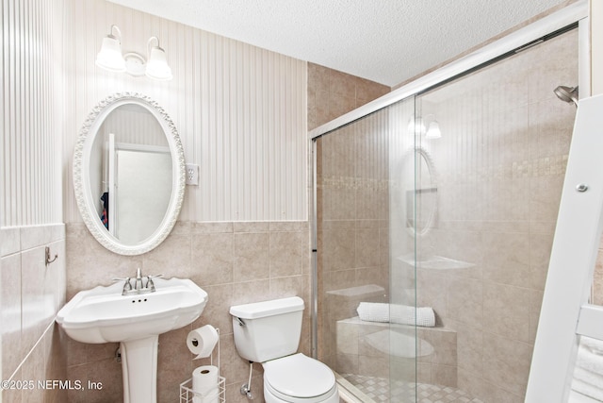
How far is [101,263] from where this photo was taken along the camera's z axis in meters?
1.53

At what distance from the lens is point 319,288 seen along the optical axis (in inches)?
82.9

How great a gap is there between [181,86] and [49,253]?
1.07 metres

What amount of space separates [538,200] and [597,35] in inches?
21.7

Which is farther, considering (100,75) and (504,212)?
(100,75)

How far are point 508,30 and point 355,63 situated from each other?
2.95 feet

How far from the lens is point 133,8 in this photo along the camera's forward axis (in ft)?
5.37

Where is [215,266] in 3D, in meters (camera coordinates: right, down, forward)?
(-0.51, 0.38, 1.81)

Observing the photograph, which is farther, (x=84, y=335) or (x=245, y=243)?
(x=245, y=243)

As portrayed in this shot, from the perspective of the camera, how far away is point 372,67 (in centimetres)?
222

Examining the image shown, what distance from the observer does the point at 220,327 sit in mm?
1810

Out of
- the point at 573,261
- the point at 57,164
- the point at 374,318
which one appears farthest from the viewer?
the point at 374,318

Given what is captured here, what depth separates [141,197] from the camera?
5.40ft

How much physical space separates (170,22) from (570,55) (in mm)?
1827

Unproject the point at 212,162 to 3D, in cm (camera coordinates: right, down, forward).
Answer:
(-53, -23, 182)

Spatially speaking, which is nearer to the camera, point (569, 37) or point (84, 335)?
point (569, 37)

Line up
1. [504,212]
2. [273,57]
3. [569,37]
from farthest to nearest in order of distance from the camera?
[273,57], [504,212], [569,37]

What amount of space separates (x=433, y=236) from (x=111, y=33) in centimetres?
187

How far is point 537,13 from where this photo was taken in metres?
1.60

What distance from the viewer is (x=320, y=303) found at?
211 centimetres

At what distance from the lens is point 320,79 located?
2.21 m

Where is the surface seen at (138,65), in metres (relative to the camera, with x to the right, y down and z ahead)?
(-0.86, -0.71, 1.61)

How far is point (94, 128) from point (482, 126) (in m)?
1.78
